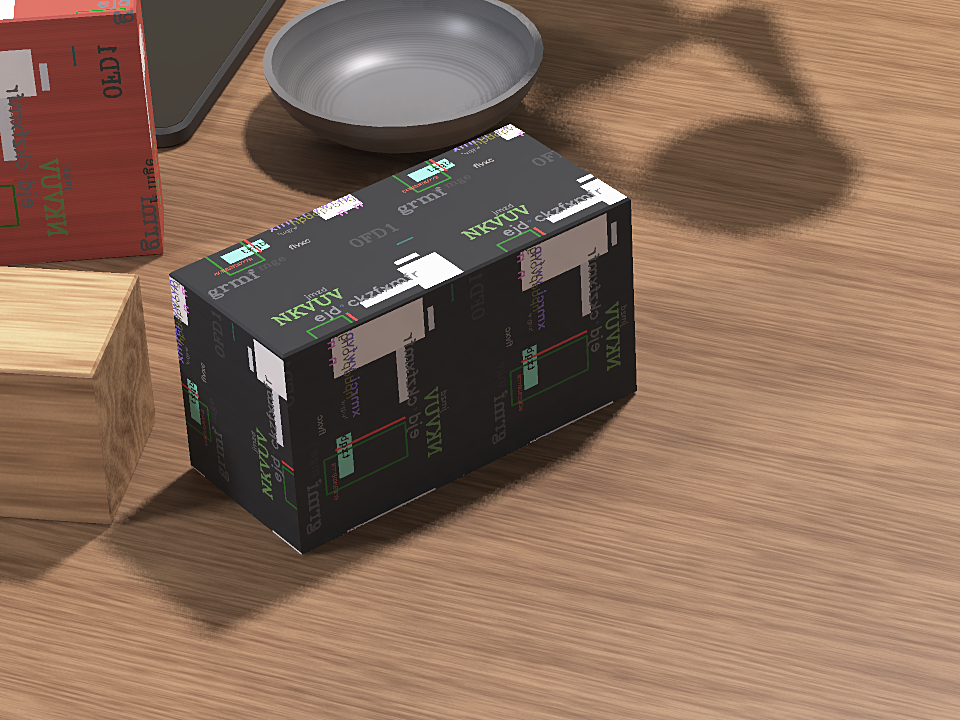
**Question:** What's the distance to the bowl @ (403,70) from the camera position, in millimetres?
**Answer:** 1360 millimeters

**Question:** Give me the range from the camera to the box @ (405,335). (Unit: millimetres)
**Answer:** 1120 millimeters

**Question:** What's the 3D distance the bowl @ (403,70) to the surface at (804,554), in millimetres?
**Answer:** 312 millimeters

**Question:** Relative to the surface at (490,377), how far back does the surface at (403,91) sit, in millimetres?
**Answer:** 198 millimeters

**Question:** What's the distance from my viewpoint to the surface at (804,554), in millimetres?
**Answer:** 1123 millimeters

